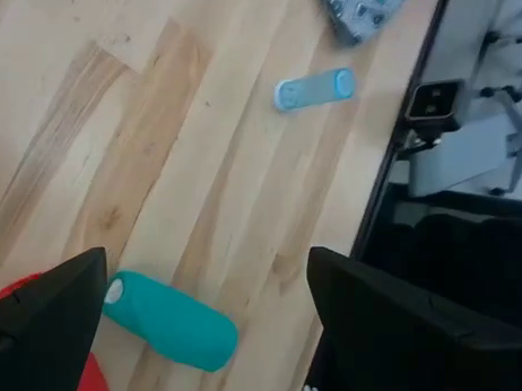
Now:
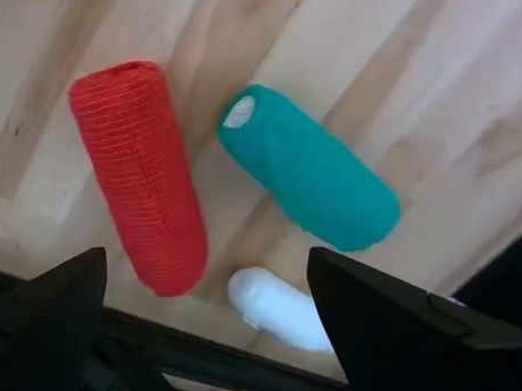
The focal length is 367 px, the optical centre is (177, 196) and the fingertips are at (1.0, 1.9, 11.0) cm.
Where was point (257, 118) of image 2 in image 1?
[126, 292]
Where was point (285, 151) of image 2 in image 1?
[149, 311]
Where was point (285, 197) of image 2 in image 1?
[155, 342]
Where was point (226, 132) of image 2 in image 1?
[108, 306]
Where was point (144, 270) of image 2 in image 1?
out of view
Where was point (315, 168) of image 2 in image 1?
[171, 317]
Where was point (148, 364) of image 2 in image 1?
out of view
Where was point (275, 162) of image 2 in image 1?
[143, 320]
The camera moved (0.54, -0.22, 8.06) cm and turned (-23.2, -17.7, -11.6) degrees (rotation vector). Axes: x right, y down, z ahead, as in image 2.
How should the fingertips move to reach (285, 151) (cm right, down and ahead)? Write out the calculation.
In image 1: (149, 311)
Lens distortion: small
With the camera's turn undone = (149, 311) rotated by (23.2, 17.7, 11.6) degrees = (256, 163)
Parallax in x = 256 − 285 = -29 px
Pixels from centre = 256 − 177 = 79 px
Depth = (focal length × move right − pixels from centre × move ahead) ÷ parallax = (367 × 0.54 − 79 × 8.06) ÷ (-29) = (198.18 − 636.74) ÷ (-29) = -438.56 ÷ (-29) = 15.1 cm
Right of the camera = (x − centre x) × depth ÷ focal length = (285 − 177) × 15.1 ÷ 367 = 4.4 cm
Down from the camera = (y − centre y) × depth ÷ focal length = (151 − 196) × 15.1 ÷ 367 = -1.9 cm
Offset = (right, down, depth) − fingertips = (4.4, -1.9, 15.1) − (1.0, 1.9, 11.0) = (3.4, -3.8, 4.1) cm
Would the fingertips close on that exact spot? no
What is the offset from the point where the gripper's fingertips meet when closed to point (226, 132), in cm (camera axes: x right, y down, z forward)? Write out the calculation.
In image 1: (108, 306)
Lens distortion: small
With the camera's turn undone = (108, 306) rotated by (23.2, 17.7, 11.6) degrees = (219, 150)
Parallax in y = 150 − 132 = 18 px
Pixels from centre = 150 − 196 = -46 px
Depth = (focal length × move down − pixels from centre × move ahead) ÷ parallax = (367 × (-0.22) − (-46) × 8.06) ÷ 18 = (-80.74 − (-370.76)) ÷ 18 = 290.02 ÷ 18 = 16.1 cm
Right of the camera = (x − centre x) × depth ÷ focal length = (226 − 177) × 16.1 ÷ 367 = 2.1 cm
Down from the camera = (y − centre y) × depth ÷ focal length = (132 − 196) × 16.1 ÷ 367 = -2.8 cm
Offset = (right, down, depth) − fingertips = (2.1, -2.8, 16.1) − (1.0, 1.9, 11.0) = (1.1, -4.7, 5.1) cm
Would the fingertips close on that exact spot? no
